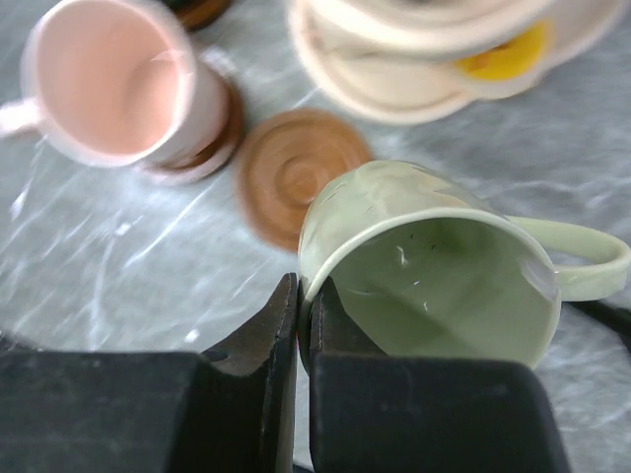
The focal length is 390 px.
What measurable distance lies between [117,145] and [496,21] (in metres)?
0.217

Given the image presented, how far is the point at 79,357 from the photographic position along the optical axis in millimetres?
34

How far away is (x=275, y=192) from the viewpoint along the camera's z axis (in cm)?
30.2

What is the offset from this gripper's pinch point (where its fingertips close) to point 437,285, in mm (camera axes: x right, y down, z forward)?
(59, 6, 34)

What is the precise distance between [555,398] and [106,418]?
15.79 inches

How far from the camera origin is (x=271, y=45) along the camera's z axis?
0.947ft

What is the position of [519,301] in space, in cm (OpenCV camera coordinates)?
(7.4, 2.5, 14.5)

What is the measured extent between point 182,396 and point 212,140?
0.889 feet

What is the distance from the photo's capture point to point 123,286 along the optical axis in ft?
1.067

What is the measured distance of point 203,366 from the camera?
3.6cm

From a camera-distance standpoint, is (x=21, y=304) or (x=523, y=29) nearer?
(x=523, y=29)

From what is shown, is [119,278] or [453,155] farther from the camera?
[119,278]

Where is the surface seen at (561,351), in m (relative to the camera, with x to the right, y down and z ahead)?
(0.205, 0.100, 0.330)

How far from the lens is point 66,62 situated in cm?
21.9

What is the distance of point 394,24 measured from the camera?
0.157m

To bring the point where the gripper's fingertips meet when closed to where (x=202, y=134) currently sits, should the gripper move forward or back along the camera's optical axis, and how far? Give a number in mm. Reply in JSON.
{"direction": "forward", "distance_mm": 102}

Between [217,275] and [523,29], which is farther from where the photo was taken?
[217,275]

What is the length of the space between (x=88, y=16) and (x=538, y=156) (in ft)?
1.033

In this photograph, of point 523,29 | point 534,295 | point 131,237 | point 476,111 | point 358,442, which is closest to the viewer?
point 358,442

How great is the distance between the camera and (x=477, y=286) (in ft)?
0.545

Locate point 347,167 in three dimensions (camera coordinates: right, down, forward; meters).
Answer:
(0.019, -0.051, 0.296)

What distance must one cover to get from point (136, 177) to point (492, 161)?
282 mm

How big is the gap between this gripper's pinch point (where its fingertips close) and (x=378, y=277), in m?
0.056

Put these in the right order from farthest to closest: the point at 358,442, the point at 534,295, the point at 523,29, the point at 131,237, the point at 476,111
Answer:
the point at 131,237, the point at 476,111, the point at 523,29, the point at 534,295, the point at 358,442

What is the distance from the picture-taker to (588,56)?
287 mm

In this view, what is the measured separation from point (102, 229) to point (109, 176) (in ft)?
0.144

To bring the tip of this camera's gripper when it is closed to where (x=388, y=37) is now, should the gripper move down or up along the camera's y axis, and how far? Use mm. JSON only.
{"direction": "up", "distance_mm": 99}
